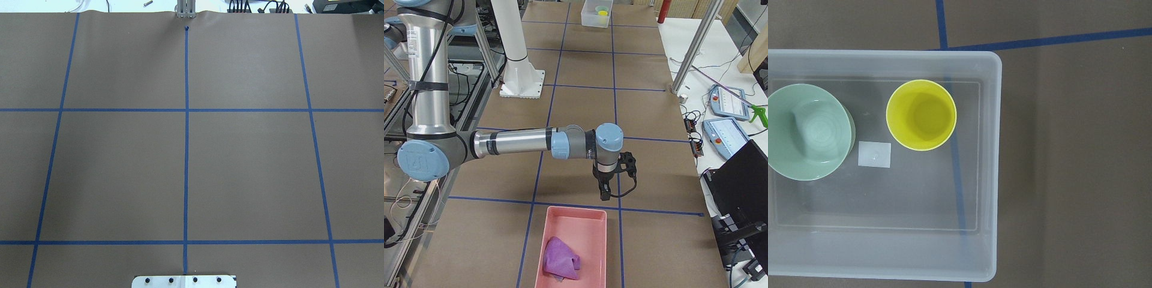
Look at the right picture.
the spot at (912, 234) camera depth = 39 centimetres
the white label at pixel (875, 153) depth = 39 centimetres
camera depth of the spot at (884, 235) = 39 centimetres
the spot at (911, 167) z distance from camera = 39 centimetres
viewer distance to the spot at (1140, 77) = 38 centimetres
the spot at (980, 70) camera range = 33 centimetres
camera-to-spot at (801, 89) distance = 35 centimetres
